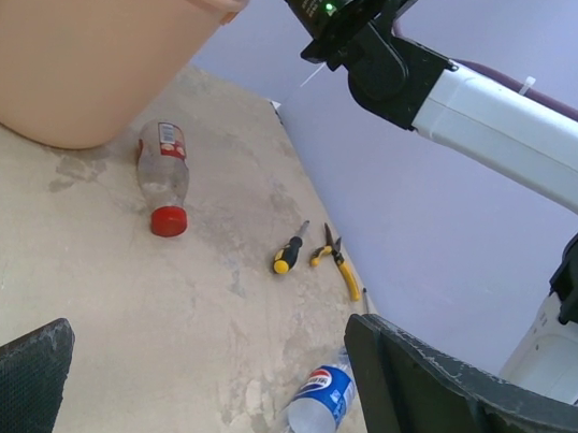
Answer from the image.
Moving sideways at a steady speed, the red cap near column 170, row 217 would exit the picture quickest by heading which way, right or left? left
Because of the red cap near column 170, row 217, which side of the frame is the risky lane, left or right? left
